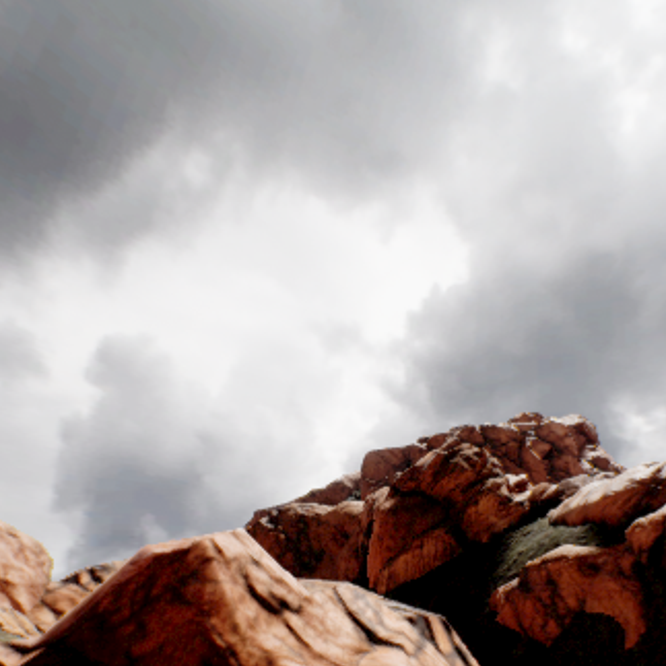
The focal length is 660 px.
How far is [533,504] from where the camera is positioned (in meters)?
42.7

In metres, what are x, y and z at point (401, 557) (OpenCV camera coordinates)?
(4.83, 16.17, 43.89)

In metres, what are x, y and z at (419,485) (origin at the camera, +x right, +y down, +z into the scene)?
(6.45, 11.72, 46.99)

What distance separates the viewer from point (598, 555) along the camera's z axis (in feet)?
93.5

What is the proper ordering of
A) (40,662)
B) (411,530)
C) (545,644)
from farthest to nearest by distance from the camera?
1. (411,530)
2. (545,644)
3. (40,662)

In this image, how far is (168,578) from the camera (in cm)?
953

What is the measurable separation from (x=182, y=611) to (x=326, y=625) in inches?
126

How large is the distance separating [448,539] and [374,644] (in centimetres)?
3341

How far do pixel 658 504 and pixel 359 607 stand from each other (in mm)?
22559

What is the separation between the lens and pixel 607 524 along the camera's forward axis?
30.9 metres

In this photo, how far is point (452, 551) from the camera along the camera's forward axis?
141 ft

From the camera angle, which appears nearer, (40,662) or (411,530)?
(40,662)

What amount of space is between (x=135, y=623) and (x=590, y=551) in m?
25.5

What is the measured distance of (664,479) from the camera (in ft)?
101

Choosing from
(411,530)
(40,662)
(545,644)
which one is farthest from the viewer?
(411,530)

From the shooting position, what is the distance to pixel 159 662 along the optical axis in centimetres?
893

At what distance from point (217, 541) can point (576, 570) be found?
23.2 m

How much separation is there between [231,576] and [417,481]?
1513 inches

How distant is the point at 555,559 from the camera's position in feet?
95.9

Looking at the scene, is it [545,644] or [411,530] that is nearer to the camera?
[545,644]

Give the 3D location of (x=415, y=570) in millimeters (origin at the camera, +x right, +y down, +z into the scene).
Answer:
(5776, 16826, 43162)

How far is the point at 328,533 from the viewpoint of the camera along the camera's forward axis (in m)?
61.3
